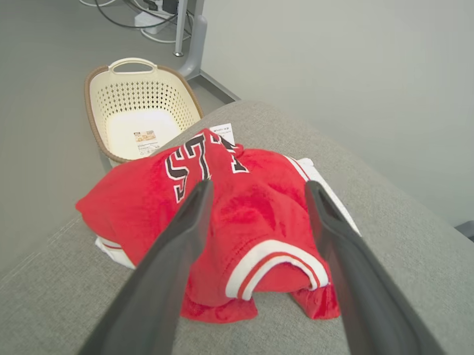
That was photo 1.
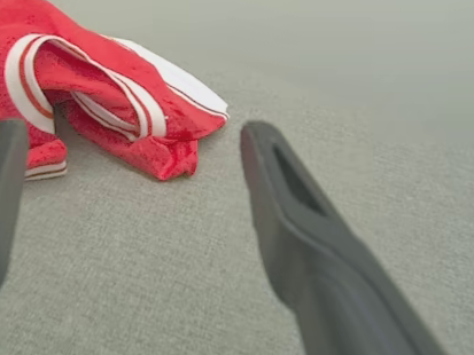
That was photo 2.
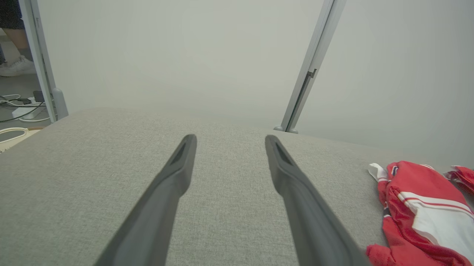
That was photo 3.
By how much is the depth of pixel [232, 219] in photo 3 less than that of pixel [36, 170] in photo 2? 7.7 centimetres
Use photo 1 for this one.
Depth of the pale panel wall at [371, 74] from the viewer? 51.7 centimetres
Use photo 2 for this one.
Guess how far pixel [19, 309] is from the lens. 25.2 centimetres
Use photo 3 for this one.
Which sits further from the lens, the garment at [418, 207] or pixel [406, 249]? The garment at [418, 207]
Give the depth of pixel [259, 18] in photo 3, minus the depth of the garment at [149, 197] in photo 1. 38.3 centimetres
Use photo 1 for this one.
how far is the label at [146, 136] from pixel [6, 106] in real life 39.0 centimetres
